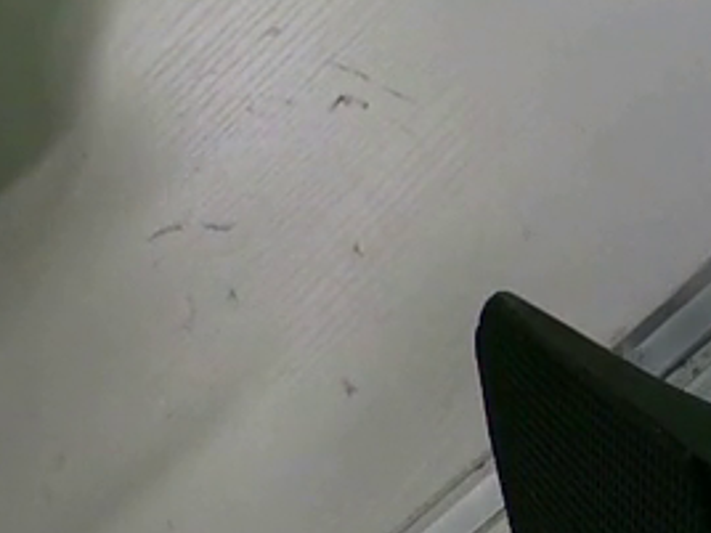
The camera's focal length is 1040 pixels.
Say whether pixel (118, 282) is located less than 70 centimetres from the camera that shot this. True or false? True
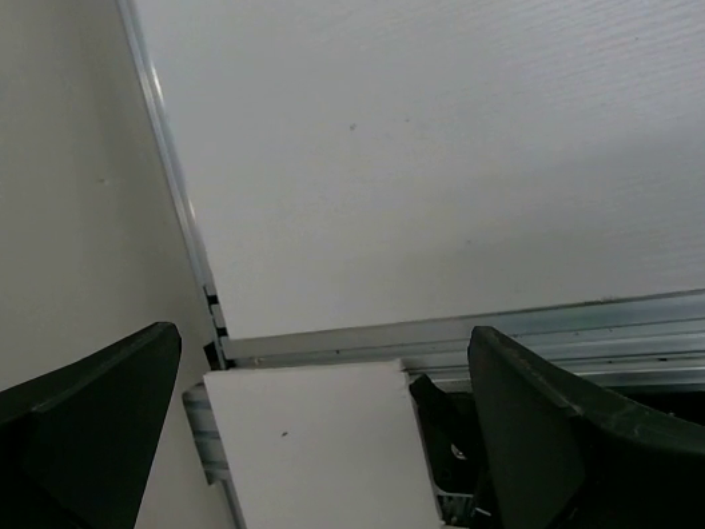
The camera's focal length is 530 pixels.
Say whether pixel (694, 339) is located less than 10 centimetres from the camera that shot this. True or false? False
